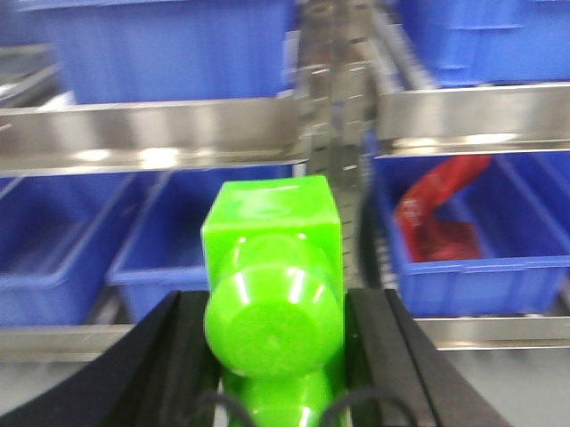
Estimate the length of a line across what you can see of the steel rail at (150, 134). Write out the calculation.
Real size ≈ 10.1 cm
Endpoints: (149, 103), (152, 169)
Size in the image = √((152 − 149)² + (169 − 103)²) = 66 px
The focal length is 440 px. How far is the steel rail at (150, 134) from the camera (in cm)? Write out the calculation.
Depth = focal length × real size ÷ size in the image = 440 × 10.1 ÷ 66 = 67.3 cm
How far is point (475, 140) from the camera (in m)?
0.657
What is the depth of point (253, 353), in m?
0.090
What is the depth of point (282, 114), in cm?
64.8
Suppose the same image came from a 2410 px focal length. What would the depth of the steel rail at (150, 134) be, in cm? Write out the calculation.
Depth = focal length × real size ÷ size in the image = 2410 × 10.1 ÷ 66 = 368.8 cm
